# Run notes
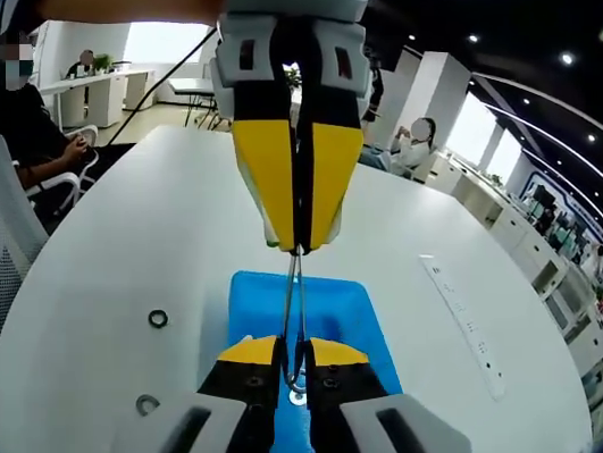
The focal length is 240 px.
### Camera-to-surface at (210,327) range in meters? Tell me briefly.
The surface at (210,327) sits about 0.187m away.

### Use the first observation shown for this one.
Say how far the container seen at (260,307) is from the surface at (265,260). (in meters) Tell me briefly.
Straight line: 0.080m.

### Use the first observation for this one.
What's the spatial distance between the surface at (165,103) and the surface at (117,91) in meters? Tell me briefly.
~1.498m

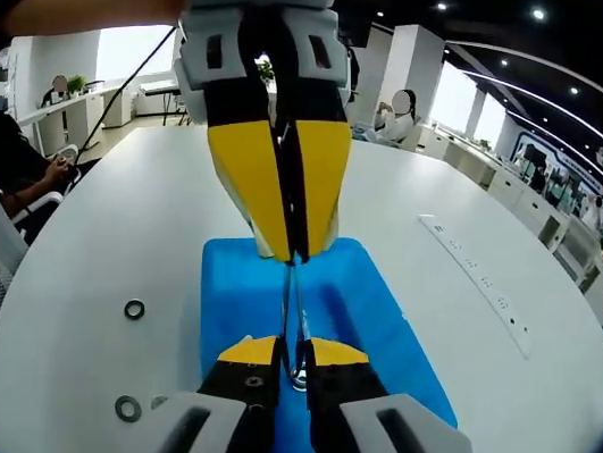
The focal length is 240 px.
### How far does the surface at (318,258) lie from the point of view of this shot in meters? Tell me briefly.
Maybe 0.192m.

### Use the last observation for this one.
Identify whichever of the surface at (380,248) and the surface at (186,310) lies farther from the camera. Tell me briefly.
The surface at (380,248), by depth.

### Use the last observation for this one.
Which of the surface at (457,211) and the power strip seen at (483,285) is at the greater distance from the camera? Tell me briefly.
The surface at (457,211), I'd say.

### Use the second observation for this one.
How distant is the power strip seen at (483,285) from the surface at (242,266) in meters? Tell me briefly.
Best guess: 0.315m.

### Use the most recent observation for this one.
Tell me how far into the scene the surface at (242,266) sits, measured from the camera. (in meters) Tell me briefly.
It's about 0.172m away.

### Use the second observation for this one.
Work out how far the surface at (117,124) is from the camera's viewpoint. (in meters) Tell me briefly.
I'd say 2.732m.

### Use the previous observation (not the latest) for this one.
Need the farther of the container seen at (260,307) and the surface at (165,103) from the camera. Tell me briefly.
I think the surface at (165,103).

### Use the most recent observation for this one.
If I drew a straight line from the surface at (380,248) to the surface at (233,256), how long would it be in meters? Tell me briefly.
Roughly 0.186m in a straight line.

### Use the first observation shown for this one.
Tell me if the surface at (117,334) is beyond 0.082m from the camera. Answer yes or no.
Yes

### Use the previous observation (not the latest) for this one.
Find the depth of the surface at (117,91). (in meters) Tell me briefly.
Around 2.029m.

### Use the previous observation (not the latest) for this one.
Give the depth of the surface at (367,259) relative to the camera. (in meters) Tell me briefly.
The surface at (367,259) sits about 0.345m away.

